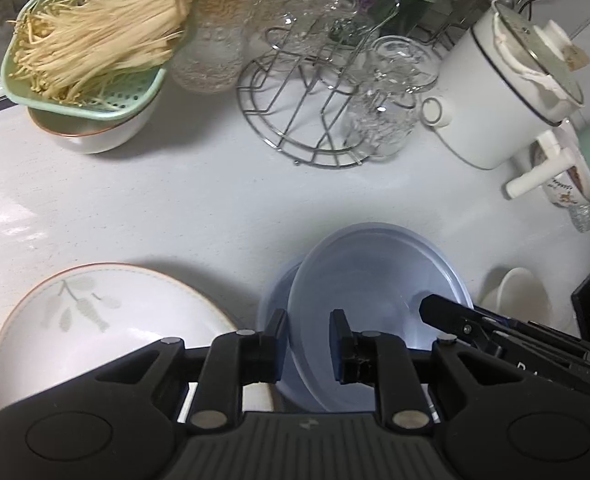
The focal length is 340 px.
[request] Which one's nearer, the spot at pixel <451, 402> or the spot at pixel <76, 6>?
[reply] the spot at pixel <451, 402>
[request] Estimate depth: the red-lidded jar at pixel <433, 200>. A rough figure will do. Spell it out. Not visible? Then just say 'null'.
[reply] null
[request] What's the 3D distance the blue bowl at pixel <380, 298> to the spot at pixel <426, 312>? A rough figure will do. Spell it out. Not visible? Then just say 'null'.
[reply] three centimetres
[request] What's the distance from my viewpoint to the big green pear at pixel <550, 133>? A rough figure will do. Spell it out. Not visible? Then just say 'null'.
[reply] null
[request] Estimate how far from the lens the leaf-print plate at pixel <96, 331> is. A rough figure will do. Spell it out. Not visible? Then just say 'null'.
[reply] twenty centimetres
